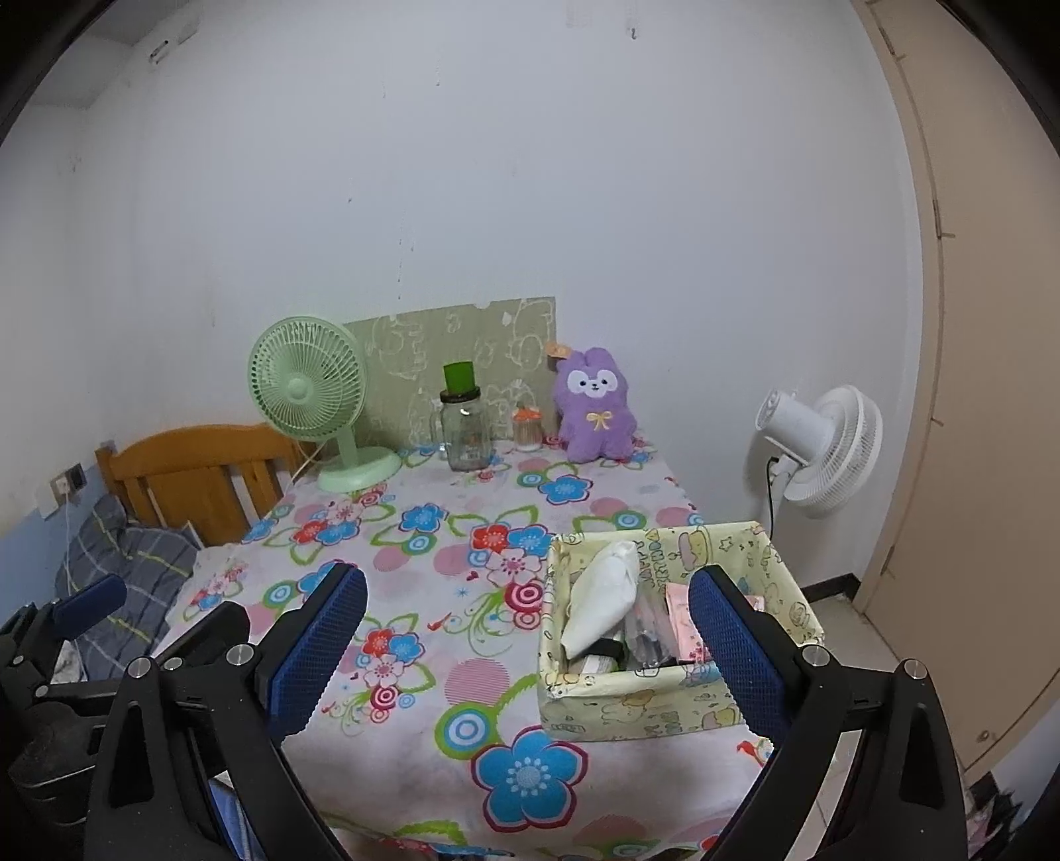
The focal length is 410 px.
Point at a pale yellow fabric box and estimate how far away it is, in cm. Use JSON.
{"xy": [663, 708], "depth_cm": 22.0}
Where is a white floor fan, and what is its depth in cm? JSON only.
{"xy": [825, 450], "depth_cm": 64.8}
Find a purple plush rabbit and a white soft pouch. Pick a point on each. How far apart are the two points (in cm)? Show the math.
Purple plush rabbit: at (595, 406), depth ≈ 70.1 cm
White soft pouch: at (599, 600), depth ≈ 27.5 cm
Offset in the image plane ≈ 19.8 cm
Depth offset = 70.1 − 27.5 = 42.6 cm
Straight-line distance = √(offset in the image plane² + depth offset²) = √(19.8² + 42.6²) = 47.0 cm
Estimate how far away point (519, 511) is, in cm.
58.2
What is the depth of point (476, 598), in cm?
42.3
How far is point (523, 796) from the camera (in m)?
0.214
